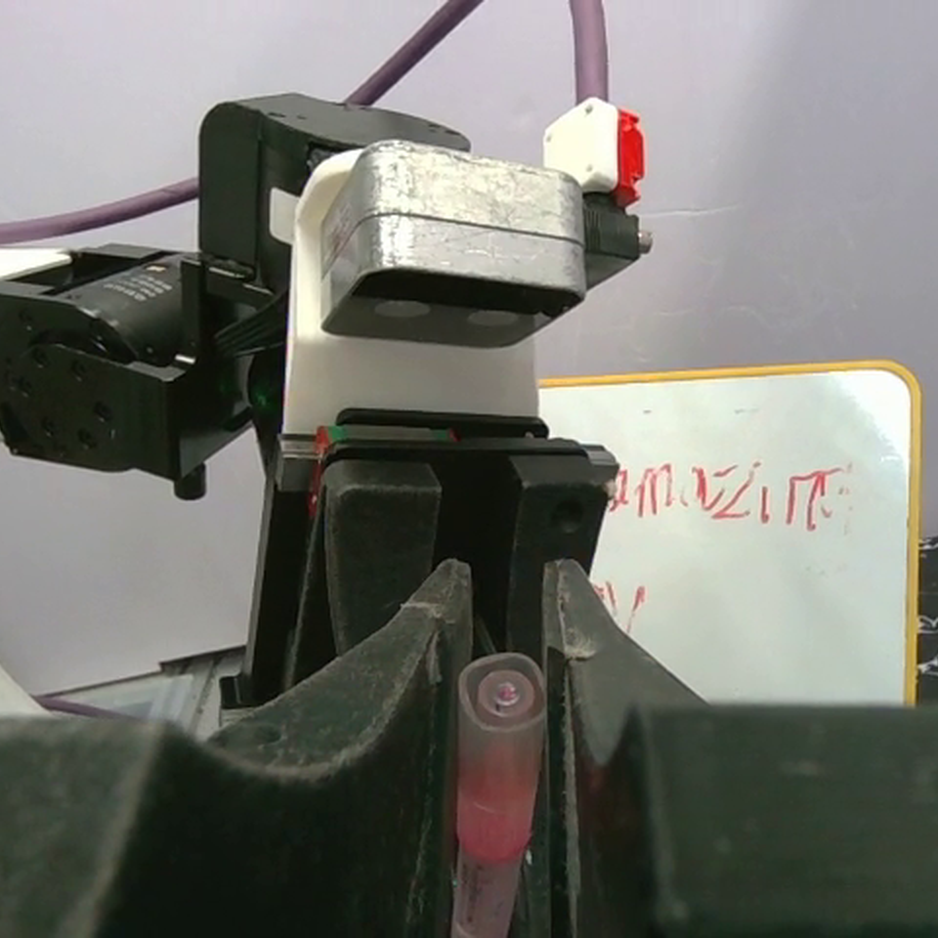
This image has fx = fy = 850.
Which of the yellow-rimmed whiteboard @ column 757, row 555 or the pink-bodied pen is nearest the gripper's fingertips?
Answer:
pink-bodied pen
